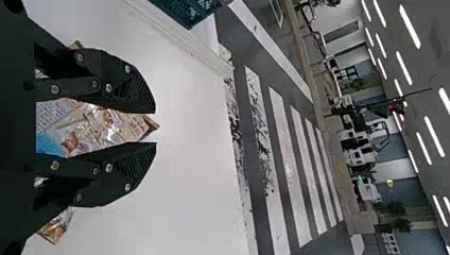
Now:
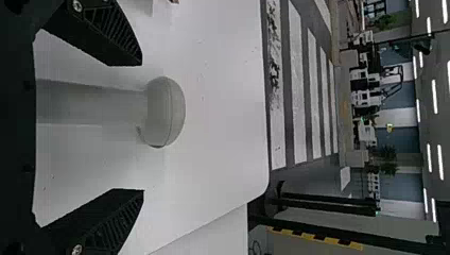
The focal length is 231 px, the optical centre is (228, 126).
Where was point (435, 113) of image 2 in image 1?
[429, 164]
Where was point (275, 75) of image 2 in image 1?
[265, 159]
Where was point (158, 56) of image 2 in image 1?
out of view
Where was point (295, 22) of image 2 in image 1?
[278, 105]
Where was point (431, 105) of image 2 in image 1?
[423, 156]
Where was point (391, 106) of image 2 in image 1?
[385, 159]
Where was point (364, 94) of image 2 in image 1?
[356, 152]
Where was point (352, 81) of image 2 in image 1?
[342, 141]
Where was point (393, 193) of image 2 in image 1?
[415, 253]
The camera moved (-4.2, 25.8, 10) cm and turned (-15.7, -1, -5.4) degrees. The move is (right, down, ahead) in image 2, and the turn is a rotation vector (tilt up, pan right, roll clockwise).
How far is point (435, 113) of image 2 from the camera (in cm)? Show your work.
Same point in image 1: (429, 164)
Lens distortion: small
Corrected for the turn = (429, 164) rotated by (15.7, 1, 5.4) degrees = (431, 119)
Parallax in y = 119 - 113 = 6 px, too small to triangulate
Depth ~ 843.2 cm
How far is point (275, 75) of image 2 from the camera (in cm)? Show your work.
Same point in image 1: (265, 159)
Lens distortion: small
Corrected for the turn = (265, 159) rotated by (15.7, 1, 5.4) degrees = (269, 99)
Parallax in y = 99 - 75 = 24 px
Pixels from centre = 99 - 126 = -27 px
Depth = (focal length * move down - pixels from centre * move ahead) / parallax = (231 * 25.8 - (-27) * 10) / 24 = (5959.8 - (-270)) / 24 = 6229.8 / 24 = 259.6 cm
